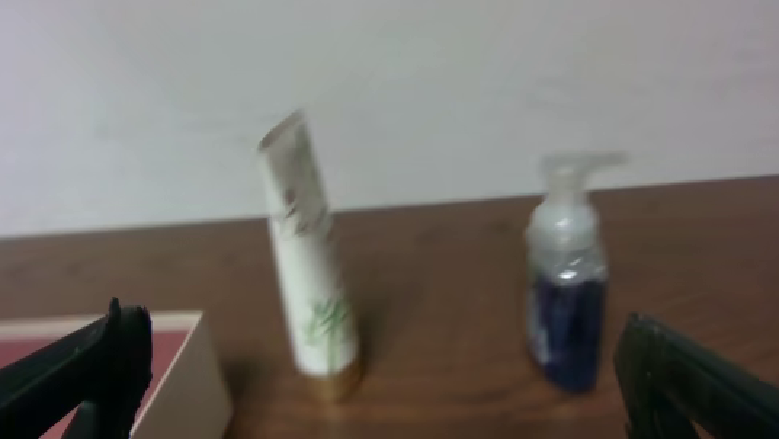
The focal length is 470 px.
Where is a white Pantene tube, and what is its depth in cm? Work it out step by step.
Position in the image: (320, 321)
Edge pixels: (276, 264), (335, 251)
Size in the image = sqrt((335 - 276)**2 + (264 - 251)**2) = 60 px
Actual size ~ 4.0 cm
Distance from the camera = focal length * actual size / size in the image = 470 * 4.0 / 60 = 31.3 cm
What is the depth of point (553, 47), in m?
0.563
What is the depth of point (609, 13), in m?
0.545
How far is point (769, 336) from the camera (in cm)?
36.3
